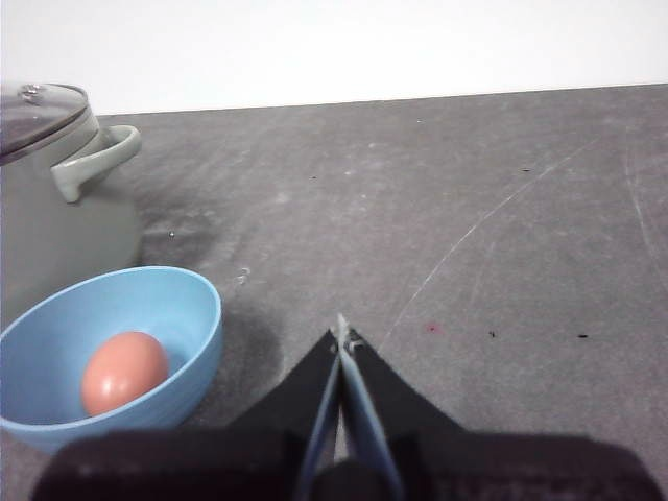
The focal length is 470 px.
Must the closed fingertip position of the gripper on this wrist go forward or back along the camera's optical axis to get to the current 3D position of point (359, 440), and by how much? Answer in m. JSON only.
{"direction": "back", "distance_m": 0.036}

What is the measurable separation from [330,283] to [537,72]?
0.531 metres

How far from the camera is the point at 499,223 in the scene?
409mm

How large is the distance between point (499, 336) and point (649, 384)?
0.268ft

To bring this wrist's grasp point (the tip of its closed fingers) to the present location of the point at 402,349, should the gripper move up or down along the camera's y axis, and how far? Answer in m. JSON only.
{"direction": "down", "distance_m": 0.038}

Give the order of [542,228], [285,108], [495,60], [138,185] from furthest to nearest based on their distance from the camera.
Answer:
[285,108] > [495,60] > [138,185] > [542,228]

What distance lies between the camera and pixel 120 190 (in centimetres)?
34.0

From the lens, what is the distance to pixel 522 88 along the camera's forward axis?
2.342ft

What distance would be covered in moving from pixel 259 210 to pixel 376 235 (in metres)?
0.134

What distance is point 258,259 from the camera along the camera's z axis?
0.402 meters

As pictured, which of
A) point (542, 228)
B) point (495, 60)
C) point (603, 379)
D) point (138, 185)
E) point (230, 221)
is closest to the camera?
point (603, 379)

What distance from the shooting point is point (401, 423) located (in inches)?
3.22

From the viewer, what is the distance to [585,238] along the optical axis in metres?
0.377

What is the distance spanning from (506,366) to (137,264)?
291 millimetres

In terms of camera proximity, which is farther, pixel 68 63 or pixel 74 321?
pixel 68 63

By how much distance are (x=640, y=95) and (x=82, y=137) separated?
2.258 feet

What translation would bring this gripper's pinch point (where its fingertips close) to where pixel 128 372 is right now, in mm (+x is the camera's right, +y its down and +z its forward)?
(-114, 40, 119)

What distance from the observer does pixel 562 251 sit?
36.7 centimetres

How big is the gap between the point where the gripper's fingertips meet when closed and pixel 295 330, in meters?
0.195

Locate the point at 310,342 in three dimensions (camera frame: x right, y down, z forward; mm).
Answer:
(-21, 62, 311)

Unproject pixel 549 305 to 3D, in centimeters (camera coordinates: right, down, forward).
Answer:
(13.9, 3.8, 31.8)

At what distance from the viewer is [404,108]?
2.327ft

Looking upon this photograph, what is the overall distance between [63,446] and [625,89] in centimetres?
78.1

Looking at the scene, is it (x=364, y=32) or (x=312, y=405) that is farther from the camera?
(x=364, y=32)

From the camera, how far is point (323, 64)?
0.741 m

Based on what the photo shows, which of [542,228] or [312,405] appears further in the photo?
[542,228]

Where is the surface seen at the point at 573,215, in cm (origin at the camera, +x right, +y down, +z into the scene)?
(19.9, -2.9, 40.8)
